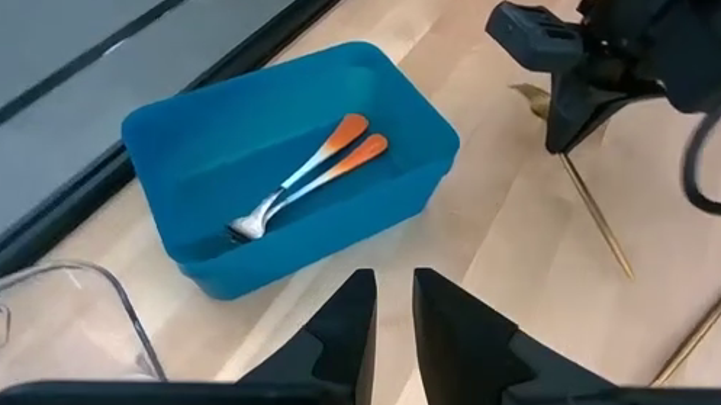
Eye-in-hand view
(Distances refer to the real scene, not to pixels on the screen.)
Going straight from the spot at (344, 172) to the spot at (282, 86) covers 7.7 cm.
From the viewpoint of this photo, the spot at (102, 63) is 164.8 cm away.
Looking through the camera, the spot at (344, 172) is about 35.3 cm away.
From the lens, the spot at (282, 86) is about 33.8 cm away.
Looking at the spot at (585, 182) and the spot at (253, 228), the one further back is the spot at (585, 182).
